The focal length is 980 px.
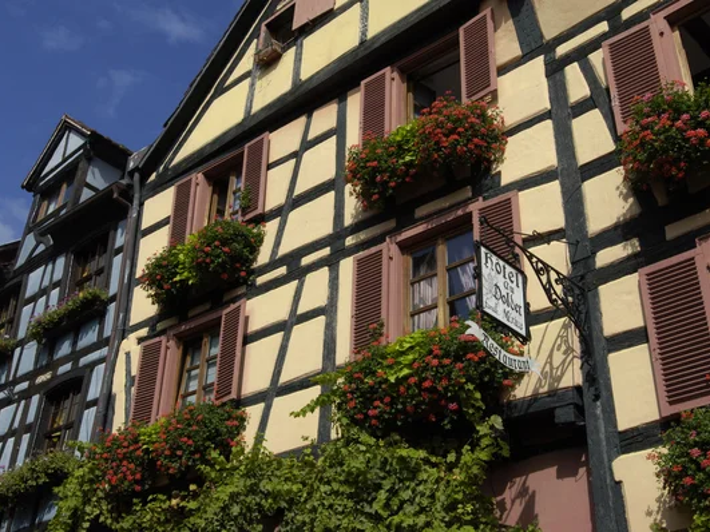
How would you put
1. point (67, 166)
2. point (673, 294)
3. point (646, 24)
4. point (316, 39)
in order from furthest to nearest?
point (67, 166) > point (316, 39) > point (646, 24) > point (673, 294)

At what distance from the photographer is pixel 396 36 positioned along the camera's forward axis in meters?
11.2

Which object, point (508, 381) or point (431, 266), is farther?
point (431, 266)

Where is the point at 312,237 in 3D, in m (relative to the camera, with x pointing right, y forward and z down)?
(-0.47, 10.85, -0.32)

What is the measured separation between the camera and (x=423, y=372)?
815 centimetres

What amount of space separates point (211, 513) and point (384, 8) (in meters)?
6.26

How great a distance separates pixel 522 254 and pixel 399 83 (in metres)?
3.42

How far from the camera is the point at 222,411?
1026 centimetres

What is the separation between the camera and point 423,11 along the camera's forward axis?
11142mm

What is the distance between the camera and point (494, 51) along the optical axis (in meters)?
10.1

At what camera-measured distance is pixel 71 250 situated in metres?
15.0

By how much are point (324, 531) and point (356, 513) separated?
0.35 meters

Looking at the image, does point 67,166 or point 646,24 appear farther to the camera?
point 67,166

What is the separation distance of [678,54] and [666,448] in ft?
11.7

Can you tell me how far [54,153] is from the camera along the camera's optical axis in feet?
56.9

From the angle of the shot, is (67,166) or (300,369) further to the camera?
(67,166)

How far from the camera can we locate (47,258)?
15.6 metres

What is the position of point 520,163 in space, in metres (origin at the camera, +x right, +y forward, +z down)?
(1.56, 9.17, -0.96)

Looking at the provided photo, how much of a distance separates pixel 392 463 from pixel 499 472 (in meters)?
0.92

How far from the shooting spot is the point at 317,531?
794 centimetres

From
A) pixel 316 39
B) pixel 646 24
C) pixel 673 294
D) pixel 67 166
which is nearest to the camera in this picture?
pixel 673 294

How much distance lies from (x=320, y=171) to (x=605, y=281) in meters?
4.41

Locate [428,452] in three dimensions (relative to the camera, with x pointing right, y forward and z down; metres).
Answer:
(0.62, 8.19, 1.56)
